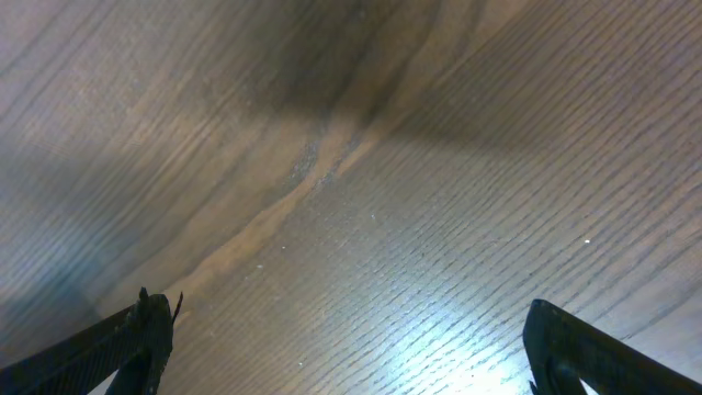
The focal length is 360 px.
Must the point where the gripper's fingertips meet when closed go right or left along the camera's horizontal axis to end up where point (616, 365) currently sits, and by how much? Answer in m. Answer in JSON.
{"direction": "right", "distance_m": 0.049}

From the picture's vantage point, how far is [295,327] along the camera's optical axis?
226 millimetres

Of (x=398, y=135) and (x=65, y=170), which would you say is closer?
(x=398, y=135)

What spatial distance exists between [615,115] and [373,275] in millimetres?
153

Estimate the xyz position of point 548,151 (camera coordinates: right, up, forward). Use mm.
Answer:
(106, 23, 186)

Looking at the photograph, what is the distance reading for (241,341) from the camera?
23.6 cm

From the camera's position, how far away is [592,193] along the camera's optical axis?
0.182 meters

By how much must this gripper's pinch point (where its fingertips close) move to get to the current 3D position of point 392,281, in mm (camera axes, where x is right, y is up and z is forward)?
(26, -16, 115)

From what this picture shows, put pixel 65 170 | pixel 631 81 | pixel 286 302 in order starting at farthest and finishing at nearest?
pixel 65 170
pixel 286 302
pixel 631 81

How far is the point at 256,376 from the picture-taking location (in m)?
0.235

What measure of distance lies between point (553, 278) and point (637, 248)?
4.3 centimetres

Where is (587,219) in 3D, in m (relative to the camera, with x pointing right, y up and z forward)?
(0.125, -0.013, 0.184)

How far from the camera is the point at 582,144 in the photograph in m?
0.182

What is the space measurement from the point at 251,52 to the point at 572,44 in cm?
17.8

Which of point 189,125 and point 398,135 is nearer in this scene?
point 398,135

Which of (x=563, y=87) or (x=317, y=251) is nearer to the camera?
(x=563, y=87)

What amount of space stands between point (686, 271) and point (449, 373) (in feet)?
0.431

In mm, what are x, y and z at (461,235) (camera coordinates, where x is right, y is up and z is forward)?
(63, -22, 199)

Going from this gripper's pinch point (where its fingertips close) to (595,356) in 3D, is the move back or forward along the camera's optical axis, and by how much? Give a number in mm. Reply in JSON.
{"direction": "back", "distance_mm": 26}

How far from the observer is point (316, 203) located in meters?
0.217

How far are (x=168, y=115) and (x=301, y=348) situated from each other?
17.6 cm

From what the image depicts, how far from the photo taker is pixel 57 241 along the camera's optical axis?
26.6 centimetres

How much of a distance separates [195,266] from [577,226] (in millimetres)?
232

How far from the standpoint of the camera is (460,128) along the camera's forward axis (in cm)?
19.5

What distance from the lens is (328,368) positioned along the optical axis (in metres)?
0.223

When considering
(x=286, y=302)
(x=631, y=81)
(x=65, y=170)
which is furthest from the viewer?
(x=65, y=170)

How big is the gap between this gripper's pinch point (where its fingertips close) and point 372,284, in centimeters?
12.0
